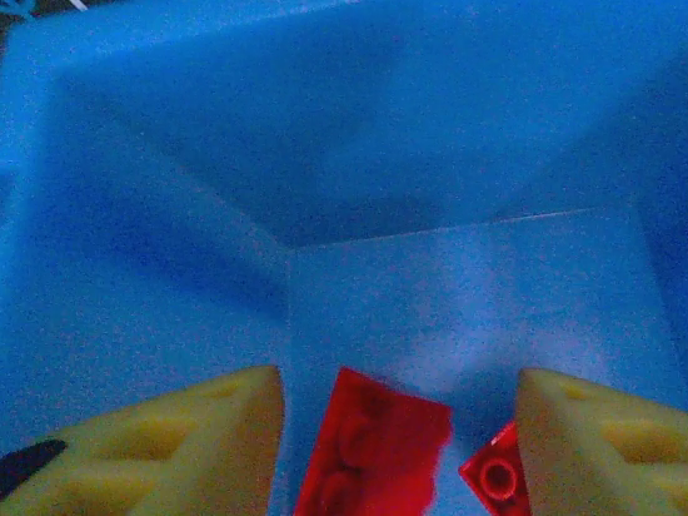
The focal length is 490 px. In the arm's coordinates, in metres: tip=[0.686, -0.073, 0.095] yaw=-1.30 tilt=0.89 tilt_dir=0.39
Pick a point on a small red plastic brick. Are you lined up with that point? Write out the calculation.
Small red plastic brick: at (492, 472)
Spot straight below the gripper: (428, 405)
Error right in the picture ≈ 0.018 m
Error up in the picture ≈ -0.017 m
Picture right, in the arm's axes = (cos(yaw), sin(yaw)) = (cos(-1.30), sin(-1.30)) = (0.267, -0.964)
Picture up, in the arm's axes = (-sin(yaw), cos(yaw)) = (0.964, 0.267)
Move = error right * picture right + error up * picture up = 0.018 * (0.267, -0.964) + (-0.017) * (0.964, 0.267) = (-0.012, -0.022) m
Goal = tip + move = (0.686, -0.073) + (-0.012, -0.022) = (0.674, -0.095) m
Distance to move = sqrt((-0.012)^2 + (-0.022)^2) = 0.025 m
Lined up (within 0.02 m)? 0.025 >= 0.02, so no
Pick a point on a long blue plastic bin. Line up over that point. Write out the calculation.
Long blue plastic bin: at (435, 164)
Spot straight below the gripper: (428, 405)
Error right in the picture ≈ 0.008 m
Error up in the picture ≈ 0.056 m
Picture right, in the arm's axes = (cos(yaw), sin(yaw)) = (cos(-1.30), sin(-1.30)) = (0.267, -0.964)
Picture up, in the arm's axes = (-sin(yaw), cos(yaw)) = (0.964, 0.267)
Move = error right * picture right + error up * picture up = 0.008 * (0.267, -0.964) + 0.056 * (0.964, 0.267) = (0.056, 0.007) m
Goal = tip + move = (0.686, -0.073) + (0.056, 0.007) = (0.742, -0.066) m
Distance to move = sqrt(0.056^2 + 0.007^2) = 0.056 m
Already lined up (within 0.02 m)? 0.056 >= 0.02, so no
